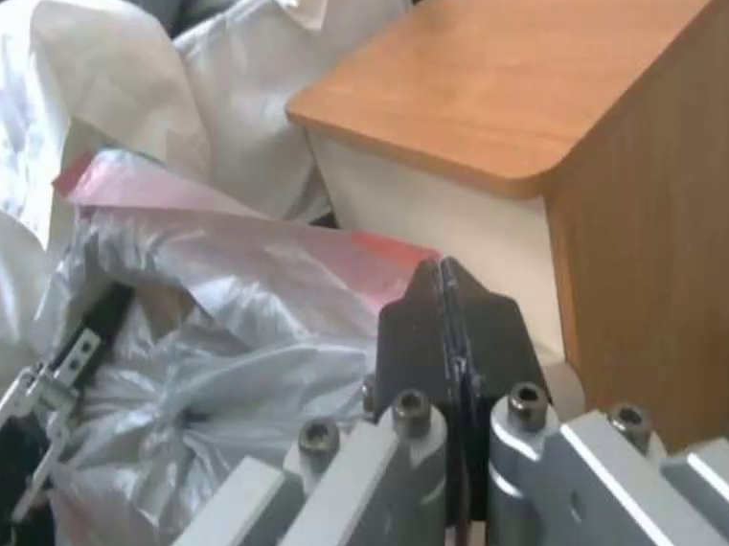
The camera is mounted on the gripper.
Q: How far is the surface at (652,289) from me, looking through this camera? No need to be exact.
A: Somewhere near 38 centimetres.
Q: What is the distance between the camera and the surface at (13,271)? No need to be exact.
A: Close to 50 centimetres.
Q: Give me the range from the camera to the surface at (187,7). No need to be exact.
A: Somewhere near 73 centimetres.
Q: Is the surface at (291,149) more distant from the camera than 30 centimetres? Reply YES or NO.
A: YES
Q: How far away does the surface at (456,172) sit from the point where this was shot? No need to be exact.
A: Depth: 33 centimetres.
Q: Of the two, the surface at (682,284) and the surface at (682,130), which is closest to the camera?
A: The surface at (682,130), it seems.
